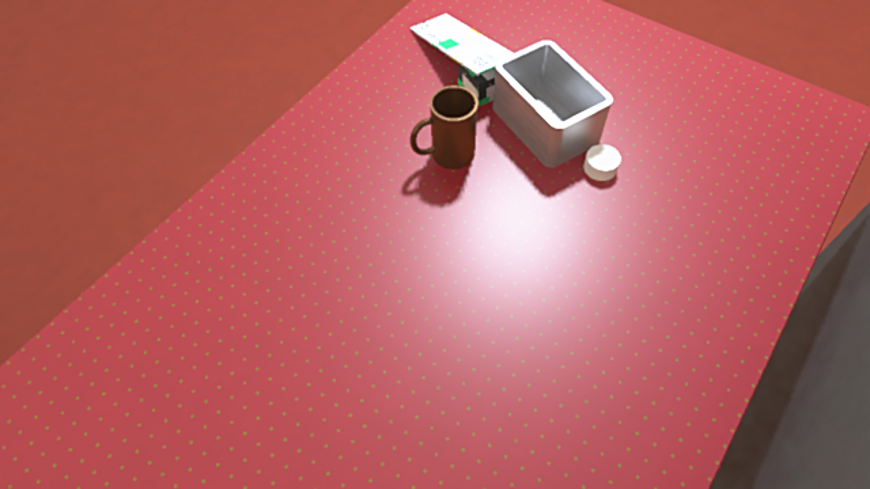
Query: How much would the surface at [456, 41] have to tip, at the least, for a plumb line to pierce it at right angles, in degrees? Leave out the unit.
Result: 17
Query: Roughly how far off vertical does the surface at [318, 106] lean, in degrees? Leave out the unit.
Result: 90
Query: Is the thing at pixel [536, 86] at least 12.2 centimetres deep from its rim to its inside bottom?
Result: No.
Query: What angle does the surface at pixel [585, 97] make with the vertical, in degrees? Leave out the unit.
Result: 0
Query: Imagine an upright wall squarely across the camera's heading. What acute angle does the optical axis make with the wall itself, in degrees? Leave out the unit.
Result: 32
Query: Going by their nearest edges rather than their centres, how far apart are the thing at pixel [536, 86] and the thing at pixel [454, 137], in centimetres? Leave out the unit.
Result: 6.9
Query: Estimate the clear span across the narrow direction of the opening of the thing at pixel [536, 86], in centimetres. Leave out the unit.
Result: 9.1
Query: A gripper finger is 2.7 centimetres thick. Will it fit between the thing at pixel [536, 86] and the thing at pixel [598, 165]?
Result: No.
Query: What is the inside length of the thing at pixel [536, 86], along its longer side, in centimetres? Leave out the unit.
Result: 14.5
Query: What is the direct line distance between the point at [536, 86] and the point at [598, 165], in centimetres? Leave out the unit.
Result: 19.8
